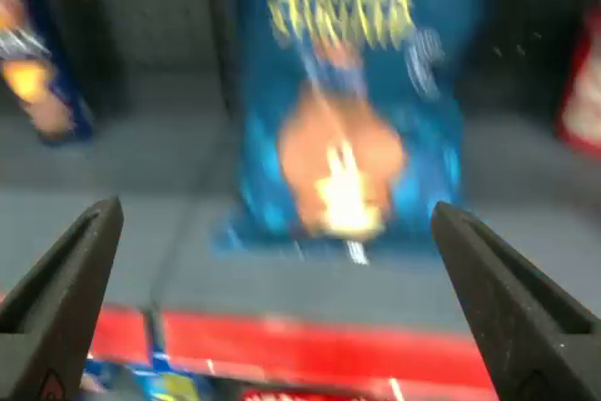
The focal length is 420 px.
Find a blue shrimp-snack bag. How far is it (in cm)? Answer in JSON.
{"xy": [350, 61], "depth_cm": 26.8}
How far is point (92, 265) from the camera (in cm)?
10.1
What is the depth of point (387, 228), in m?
0.296
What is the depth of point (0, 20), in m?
0.384
